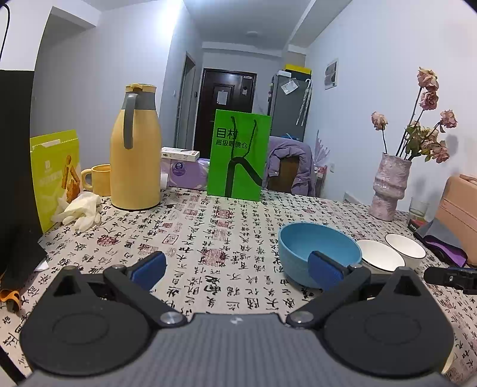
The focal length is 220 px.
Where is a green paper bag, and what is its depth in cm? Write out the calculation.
Position in the image: (238, 155)
Endpoints: (233, 198), (244, 112)
Span in pixels = √((244 - 233)² + (198 - 112)²) = 87 px
Real span ≈ 27.2 cm
Distance = focal length × real span / span in pixels = 220 × 27.2 / 87 = 68.8 cm
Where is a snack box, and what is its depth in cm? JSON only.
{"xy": [57, 176], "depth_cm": 38.4}
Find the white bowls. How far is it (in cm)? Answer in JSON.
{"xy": [380, 256], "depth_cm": 38.5}
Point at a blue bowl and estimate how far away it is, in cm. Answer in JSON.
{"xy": [316, 244], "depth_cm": 41.4}
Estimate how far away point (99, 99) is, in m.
2.492
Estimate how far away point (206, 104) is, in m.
4.725
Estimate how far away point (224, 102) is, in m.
4.715
